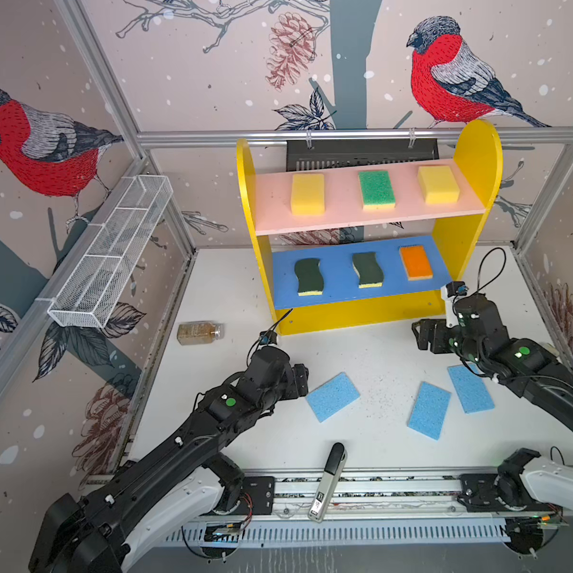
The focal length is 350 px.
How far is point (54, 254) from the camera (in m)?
0.710
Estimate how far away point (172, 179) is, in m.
1.058
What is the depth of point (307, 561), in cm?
67.7
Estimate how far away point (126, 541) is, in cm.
42.9
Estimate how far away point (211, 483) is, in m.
0.618
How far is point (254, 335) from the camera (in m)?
1.007
